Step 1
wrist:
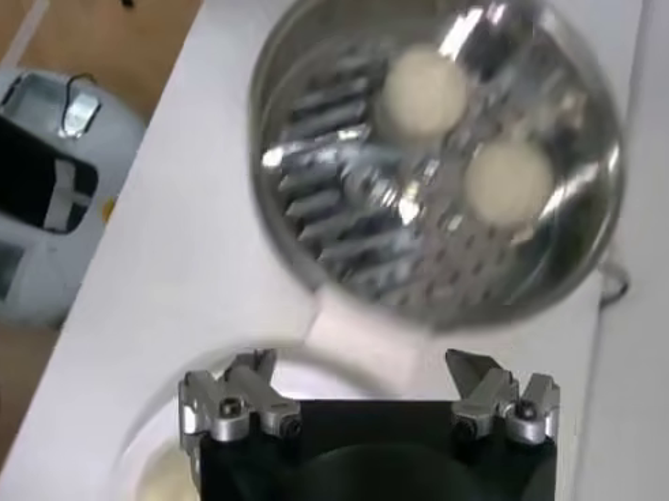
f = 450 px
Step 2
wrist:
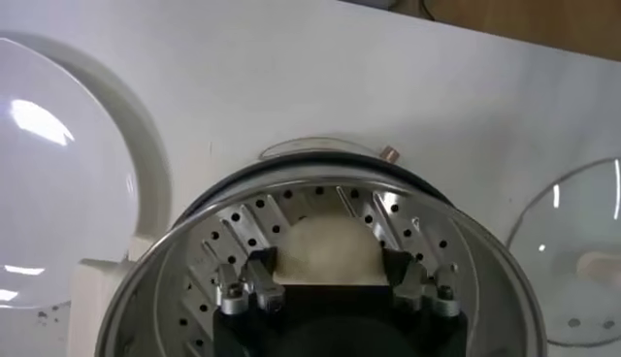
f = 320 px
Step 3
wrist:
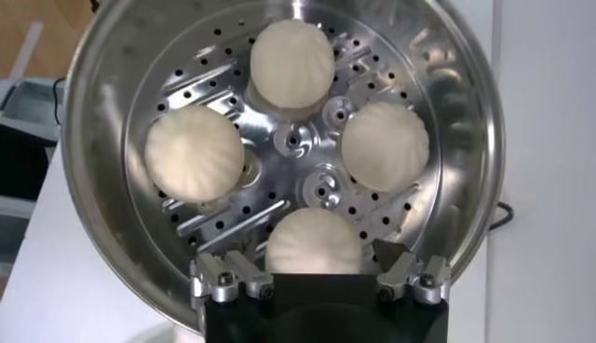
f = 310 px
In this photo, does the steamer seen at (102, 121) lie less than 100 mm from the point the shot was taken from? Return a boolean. False
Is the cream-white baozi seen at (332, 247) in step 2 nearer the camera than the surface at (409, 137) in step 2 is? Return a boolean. True
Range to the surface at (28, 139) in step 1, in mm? It's roughly 886 mm from the lens.
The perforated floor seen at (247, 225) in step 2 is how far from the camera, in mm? I'd say 254 mm.
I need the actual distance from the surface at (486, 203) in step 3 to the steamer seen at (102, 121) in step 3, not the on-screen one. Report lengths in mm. Best guess: 276 mm.
